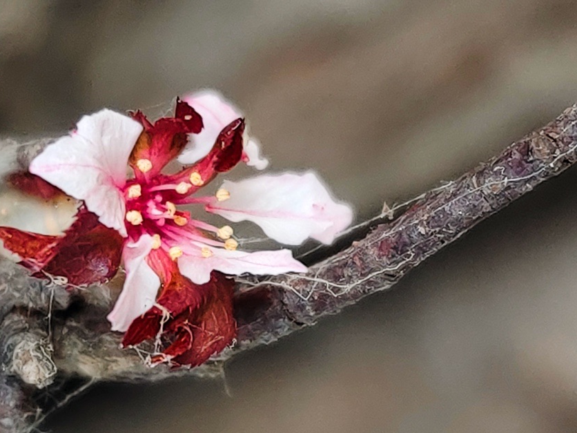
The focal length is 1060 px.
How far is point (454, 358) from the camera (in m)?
0.078
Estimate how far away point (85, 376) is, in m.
0.079
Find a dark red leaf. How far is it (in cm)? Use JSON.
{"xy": [69, 251], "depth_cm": 6.8}
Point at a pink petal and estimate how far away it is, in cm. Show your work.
Pixel: (285, 208)
Edges: (208, 205), (351, 219)
Size in pixels = √((351 − 208)² + (219 − 205)²) = 144 px
Physical size ≈ 1.0 cm
Depth = focal length × physical size / size in pixels = 1060 × 1.0 / 144 = 7.4 cm
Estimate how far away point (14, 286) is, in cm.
7.5
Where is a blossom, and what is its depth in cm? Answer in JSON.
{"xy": [165, 224], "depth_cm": 7.2}
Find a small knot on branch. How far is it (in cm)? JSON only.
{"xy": [33, 360], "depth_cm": 7.2}
